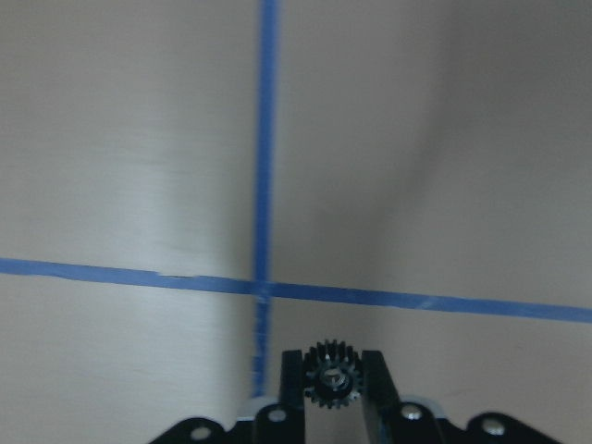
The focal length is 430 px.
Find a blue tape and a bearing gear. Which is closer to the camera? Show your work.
Blue tape: pixel (264, 300), depth ≈ 28.6 cm
Bearing gear: pixel (331, 363), depth ≈ 15.7 cm
Compare the depths: 15.7 < 28.6
Closer to the camera: bearing gear
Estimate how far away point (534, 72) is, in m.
0.24
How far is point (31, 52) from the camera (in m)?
0.24
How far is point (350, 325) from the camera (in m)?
0.29
